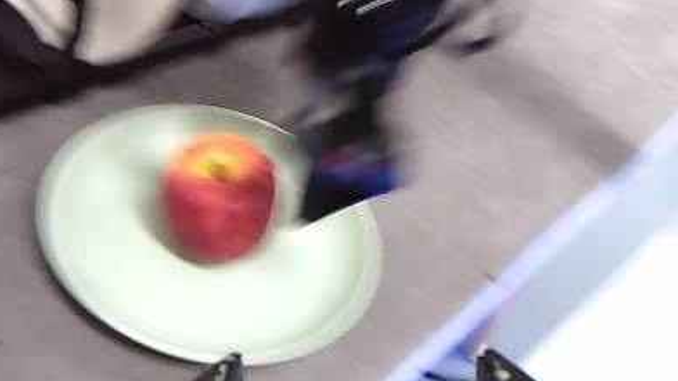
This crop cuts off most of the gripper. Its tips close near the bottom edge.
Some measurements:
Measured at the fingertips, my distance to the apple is 32.7 centimetres.
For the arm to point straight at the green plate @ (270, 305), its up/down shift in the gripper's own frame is 14.4 centimetres down.
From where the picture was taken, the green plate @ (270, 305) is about 47.5 centimetres away.
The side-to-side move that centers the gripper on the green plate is 5.5 centimetres left.
